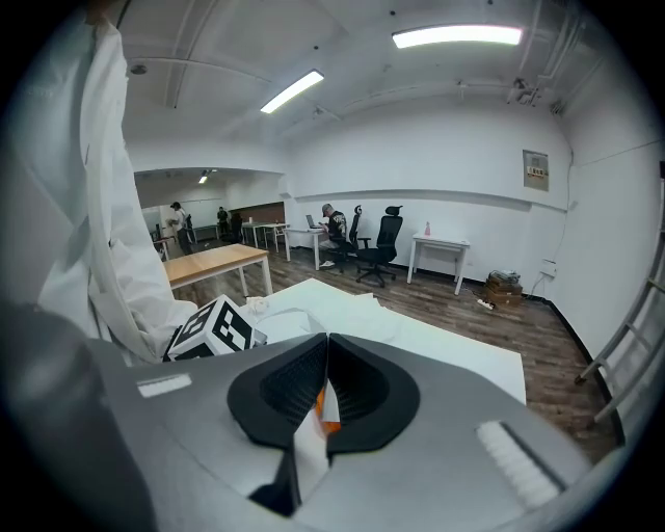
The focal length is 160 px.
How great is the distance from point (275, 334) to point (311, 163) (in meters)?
3.443

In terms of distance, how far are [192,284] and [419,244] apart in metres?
3.854

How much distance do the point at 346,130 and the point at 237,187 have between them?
4869 mm

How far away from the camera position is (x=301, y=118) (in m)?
2.345

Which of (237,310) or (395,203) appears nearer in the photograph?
(237,310)

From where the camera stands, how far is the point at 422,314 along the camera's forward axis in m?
1.455

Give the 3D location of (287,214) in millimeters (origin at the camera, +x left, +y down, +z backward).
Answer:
(1184, -1221, -3865)

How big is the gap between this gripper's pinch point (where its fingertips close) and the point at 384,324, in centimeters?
38.5

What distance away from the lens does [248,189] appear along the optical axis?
4.712 m

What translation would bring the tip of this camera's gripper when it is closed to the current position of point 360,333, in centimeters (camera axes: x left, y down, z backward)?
(-8.2, 14.6, -30.2)

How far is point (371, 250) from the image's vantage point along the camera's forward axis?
222.9 centimetres

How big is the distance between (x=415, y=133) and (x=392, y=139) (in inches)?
14.09

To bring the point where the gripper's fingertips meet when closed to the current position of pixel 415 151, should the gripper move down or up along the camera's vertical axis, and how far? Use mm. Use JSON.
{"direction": "up", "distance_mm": 1647}

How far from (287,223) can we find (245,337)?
4.063 meters

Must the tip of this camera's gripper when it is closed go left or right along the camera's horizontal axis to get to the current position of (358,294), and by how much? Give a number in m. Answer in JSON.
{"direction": "right", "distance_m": 0.331}

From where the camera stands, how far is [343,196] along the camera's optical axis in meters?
2.828

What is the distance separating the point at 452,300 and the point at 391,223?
50.38 inches

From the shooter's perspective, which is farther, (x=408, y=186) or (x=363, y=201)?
(x=363, y=201)

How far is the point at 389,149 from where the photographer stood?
2.024m

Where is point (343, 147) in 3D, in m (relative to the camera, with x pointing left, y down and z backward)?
(-0.189, -2.071, -2.446)

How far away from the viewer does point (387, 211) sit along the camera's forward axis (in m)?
2.143

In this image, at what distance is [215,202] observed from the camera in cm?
485.3

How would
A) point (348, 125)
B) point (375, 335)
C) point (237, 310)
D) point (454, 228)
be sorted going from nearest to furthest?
point (237, 310) → point (375, 335) → point (454, 228) → point (348, 125)

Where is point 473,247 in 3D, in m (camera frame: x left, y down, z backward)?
(-1.993, -0.195, -1.772)

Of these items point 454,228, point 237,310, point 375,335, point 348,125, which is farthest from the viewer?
point 348,125

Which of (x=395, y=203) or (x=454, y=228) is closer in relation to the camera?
(x=454, y=228)

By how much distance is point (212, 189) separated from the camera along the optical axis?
4611mm
